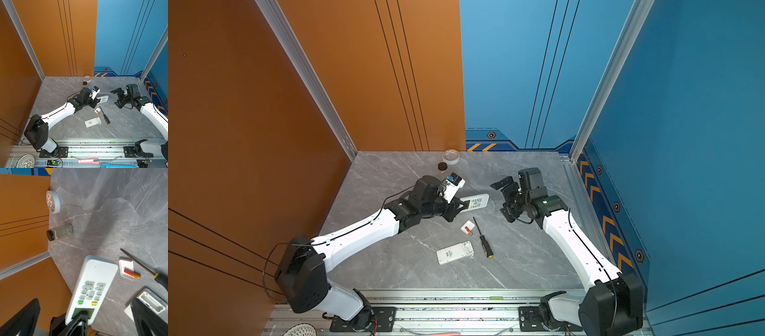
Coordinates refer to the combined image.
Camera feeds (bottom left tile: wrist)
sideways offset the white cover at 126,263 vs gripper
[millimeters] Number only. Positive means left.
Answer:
-119
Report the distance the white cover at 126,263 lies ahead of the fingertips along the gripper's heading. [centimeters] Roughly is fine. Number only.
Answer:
16
